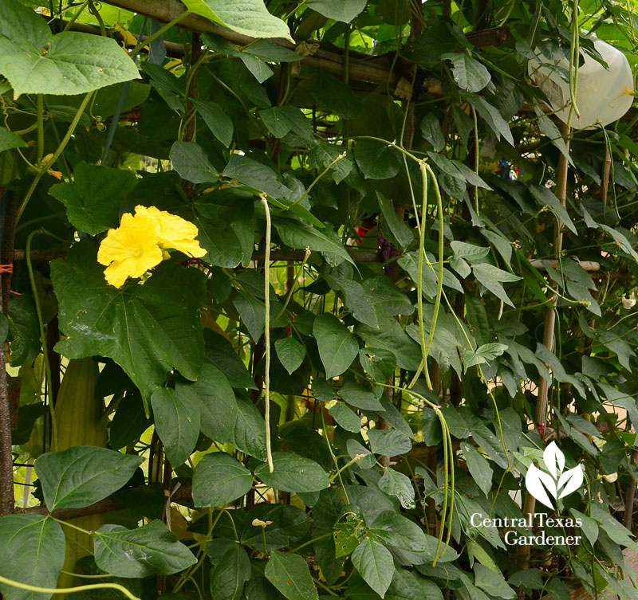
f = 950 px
### Check which of the plastic container and the green leaf at 131,317 is farther from the camera.
The plastic container.

### When you look at this picture and think about how far things are from the camera, which would you say is nearer, the spot at 551,430 or the spot at 147,366?
The spot at 147,366.

### the spot at 122,430 or the yellow flower at 129,249 nearer to camera
The yellow flower at 129,249.

